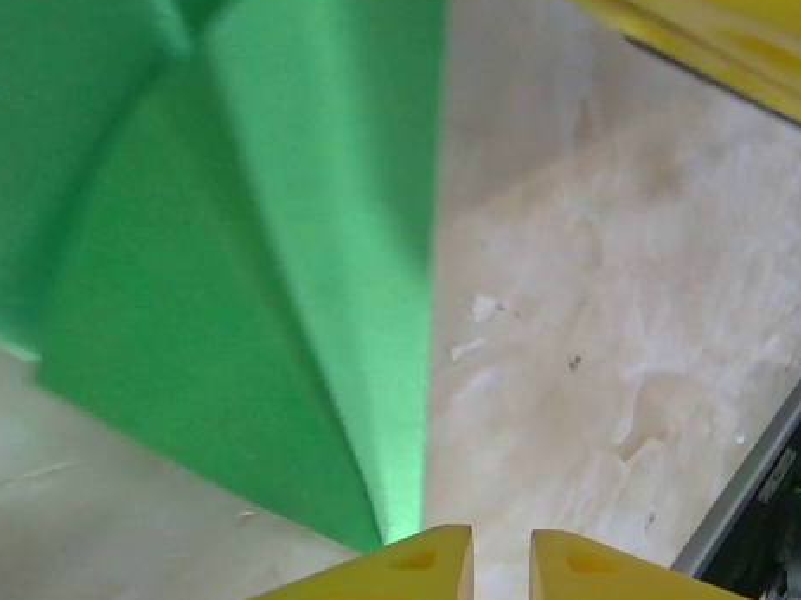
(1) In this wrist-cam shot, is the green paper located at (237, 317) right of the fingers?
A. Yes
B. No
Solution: B.
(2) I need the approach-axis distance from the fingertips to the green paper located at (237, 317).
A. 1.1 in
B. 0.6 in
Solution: A.
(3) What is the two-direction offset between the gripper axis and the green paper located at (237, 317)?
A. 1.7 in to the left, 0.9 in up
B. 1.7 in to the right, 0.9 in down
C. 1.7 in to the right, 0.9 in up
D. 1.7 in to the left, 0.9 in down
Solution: A.
